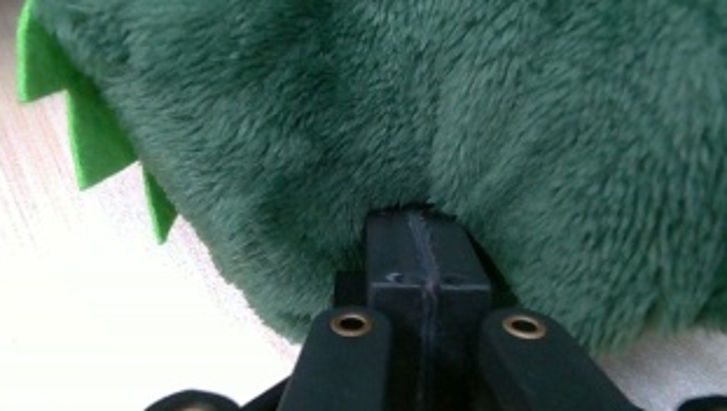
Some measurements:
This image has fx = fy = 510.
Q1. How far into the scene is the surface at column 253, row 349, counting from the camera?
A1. 11.3 cm.

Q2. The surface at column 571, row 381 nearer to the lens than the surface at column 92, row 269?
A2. Yes.

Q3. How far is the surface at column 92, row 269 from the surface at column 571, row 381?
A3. 11.9 cm.

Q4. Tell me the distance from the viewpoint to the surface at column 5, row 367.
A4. 12.2 cm.

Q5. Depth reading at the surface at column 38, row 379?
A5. 11.9 cm.

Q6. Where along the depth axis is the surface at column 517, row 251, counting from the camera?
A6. 8.1 cm.

